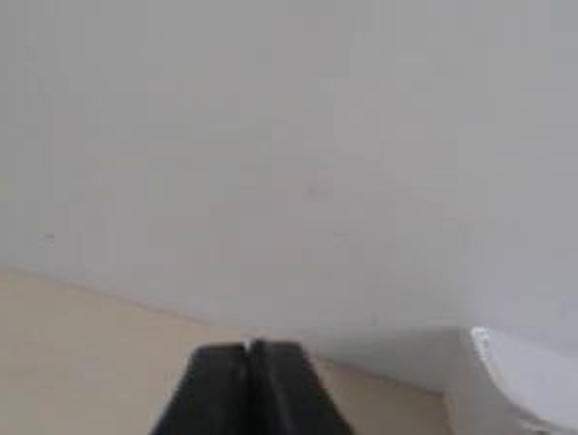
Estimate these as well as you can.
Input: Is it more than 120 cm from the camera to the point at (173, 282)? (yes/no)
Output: no
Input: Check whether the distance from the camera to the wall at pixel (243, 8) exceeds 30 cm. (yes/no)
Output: yes
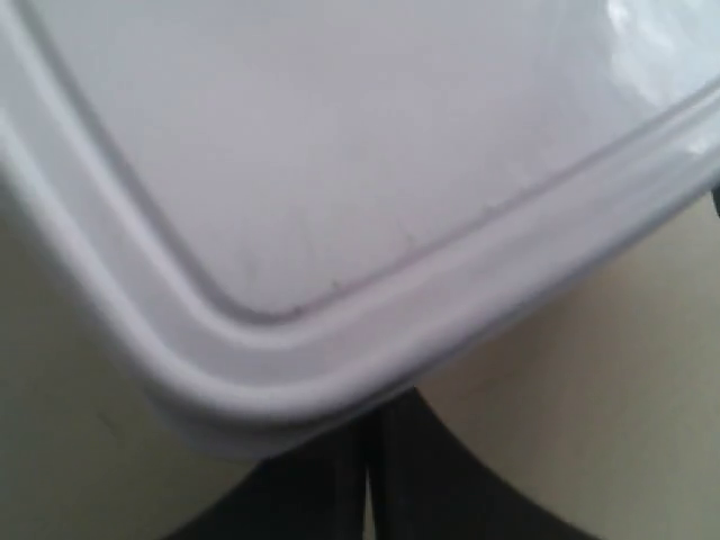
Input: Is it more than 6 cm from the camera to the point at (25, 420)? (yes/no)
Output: yes
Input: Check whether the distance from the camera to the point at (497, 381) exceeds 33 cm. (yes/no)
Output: no
